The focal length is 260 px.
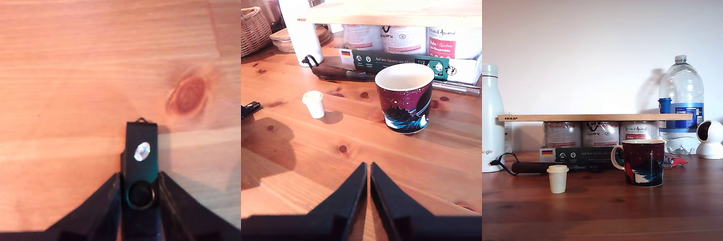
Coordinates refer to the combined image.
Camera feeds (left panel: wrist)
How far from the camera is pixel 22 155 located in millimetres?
154

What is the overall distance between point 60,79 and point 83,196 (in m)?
0.076

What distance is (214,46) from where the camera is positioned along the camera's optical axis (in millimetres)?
179

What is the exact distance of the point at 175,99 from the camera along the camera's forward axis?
0.165 meters

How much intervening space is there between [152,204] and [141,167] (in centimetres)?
1.8

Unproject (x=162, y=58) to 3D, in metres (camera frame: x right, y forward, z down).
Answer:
(0.028, 0.176, -0.042)

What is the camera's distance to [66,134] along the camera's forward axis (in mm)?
158

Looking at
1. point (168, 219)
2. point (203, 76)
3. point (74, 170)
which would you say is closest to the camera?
point (168, 219)

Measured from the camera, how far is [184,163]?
15.1cm

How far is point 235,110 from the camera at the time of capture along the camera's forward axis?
0.163 meters

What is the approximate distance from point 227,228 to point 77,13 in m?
0.168

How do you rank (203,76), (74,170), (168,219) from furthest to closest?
1. (203,76)
2. (74,170)
3. (168,219)

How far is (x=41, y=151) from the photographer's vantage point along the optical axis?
15.5 cm

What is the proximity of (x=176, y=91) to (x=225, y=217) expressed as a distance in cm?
8.0

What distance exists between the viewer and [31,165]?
0.152m

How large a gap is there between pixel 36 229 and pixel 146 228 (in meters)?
0.061

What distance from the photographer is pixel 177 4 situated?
0.626 ft

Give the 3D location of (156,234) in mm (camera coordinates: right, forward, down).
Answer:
(17, 121, 54)

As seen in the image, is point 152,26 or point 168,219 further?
point 152,26

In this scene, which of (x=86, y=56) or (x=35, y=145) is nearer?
(x=35, y=145)

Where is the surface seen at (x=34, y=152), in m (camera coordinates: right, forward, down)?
(-0.050, 0.155, 0.019)

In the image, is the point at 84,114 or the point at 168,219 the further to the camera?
the point at 84,114

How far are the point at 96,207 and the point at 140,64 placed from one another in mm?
107
